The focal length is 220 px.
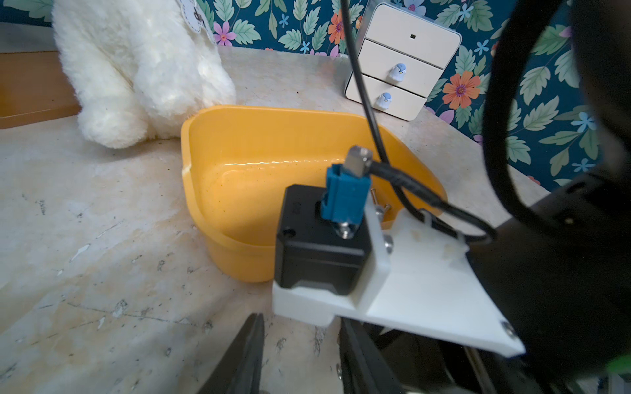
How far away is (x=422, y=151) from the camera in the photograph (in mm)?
430

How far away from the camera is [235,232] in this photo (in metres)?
0.203

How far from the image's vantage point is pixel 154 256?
0.572 feet

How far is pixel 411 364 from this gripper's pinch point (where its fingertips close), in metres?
0.056

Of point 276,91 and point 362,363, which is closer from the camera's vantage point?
point 362,363

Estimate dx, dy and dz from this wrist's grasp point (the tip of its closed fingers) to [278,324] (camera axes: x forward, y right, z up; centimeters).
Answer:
(7.1, -2.1, -4.0)

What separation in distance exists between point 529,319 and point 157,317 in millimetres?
198

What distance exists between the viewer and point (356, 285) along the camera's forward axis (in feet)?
0.260

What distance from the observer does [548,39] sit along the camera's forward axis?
453mm

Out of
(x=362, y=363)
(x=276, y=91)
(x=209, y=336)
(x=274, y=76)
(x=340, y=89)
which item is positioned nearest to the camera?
(x=362, y=363)

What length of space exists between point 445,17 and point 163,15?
711mm

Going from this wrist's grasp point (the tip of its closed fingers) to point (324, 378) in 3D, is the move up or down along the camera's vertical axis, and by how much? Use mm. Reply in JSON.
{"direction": "down", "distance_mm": 67}

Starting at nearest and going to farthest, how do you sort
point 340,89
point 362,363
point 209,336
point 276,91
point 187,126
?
point 362,363 → point 209,336 → point 187,126 → point 276,91 → point 340,89

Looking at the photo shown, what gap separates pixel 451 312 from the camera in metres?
0.084

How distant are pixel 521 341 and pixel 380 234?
0.067 metres

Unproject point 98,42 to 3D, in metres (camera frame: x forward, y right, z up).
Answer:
(0.178, -0.168, 0.118)

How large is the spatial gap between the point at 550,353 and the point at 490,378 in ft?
0.071

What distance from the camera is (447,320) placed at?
0.081 m

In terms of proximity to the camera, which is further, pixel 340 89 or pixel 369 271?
pixel 340 89

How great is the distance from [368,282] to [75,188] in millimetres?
256

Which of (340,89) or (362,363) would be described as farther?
(340,89)

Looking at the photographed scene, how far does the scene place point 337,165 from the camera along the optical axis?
75 mm

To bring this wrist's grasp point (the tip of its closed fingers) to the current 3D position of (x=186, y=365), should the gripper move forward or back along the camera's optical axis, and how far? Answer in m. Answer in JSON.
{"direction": "forward", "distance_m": 0.043}

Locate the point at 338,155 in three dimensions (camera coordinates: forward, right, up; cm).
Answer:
(31.7, 4.7, 5.6)

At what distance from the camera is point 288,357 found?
155 mm

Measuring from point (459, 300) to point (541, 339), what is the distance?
0.026 metres

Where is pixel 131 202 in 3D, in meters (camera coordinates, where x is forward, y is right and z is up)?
(0.198, -0.156, -0.005)
